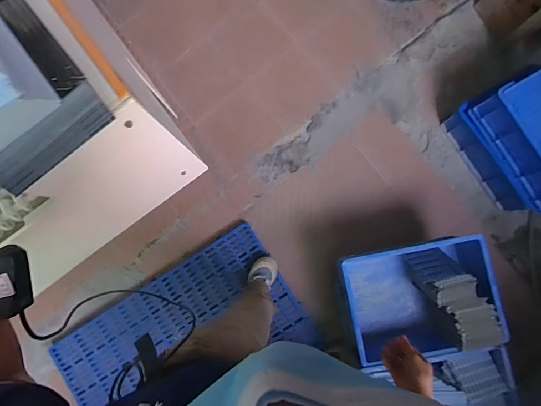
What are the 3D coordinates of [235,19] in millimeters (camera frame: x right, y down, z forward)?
(-172, -910, 1578)

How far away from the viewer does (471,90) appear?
1.296m

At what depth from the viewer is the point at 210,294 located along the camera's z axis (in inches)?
52.98

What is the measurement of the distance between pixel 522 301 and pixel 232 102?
4.970ft

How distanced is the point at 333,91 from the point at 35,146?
1.288m

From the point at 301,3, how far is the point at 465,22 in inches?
29.66

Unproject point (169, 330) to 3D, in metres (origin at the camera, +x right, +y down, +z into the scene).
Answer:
(-0.425, 0.534, 1.337)

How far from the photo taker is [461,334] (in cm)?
98.8

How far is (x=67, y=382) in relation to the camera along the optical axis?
1.318 meters

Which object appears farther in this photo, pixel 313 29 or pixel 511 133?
pixel 313 29

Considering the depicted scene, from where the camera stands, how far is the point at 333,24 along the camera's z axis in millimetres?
1506

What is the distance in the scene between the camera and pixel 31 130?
0.346m

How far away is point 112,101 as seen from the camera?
16.14 inches

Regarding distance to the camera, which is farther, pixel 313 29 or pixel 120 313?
pixel 313 29

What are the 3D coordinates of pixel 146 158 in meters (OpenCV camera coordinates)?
(-0.266, -0.094, 0.682)

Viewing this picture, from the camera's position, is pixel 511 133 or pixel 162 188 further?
pixel 511 133

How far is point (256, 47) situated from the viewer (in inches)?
59.94

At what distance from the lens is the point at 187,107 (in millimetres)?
1545

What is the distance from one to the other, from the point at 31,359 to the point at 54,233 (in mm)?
1107

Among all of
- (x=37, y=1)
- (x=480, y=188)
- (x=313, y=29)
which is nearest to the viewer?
(x=37, y=1)

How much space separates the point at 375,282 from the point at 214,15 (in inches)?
56.74

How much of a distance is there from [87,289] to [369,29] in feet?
5.652

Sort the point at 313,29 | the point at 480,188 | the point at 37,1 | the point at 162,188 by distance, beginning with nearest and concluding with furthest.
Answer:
the point at 37,1 → the point at 162,188 → the point at 480,188 → the point at 313,29
